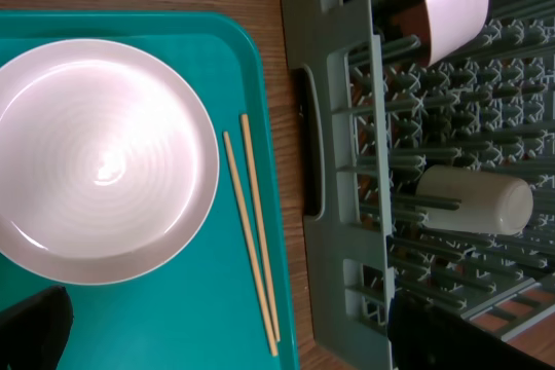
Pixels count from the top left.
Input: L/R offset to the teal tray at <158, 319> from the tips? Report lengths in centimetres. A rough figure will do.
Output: Left: 6 cm.
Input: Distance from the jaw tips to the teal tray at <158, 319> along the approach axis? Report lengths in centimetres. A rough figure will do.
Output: 15 cm.
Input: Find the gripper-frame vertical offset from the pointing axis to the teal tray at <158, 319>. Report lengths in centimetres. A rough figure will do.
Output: Down: 17 cm.
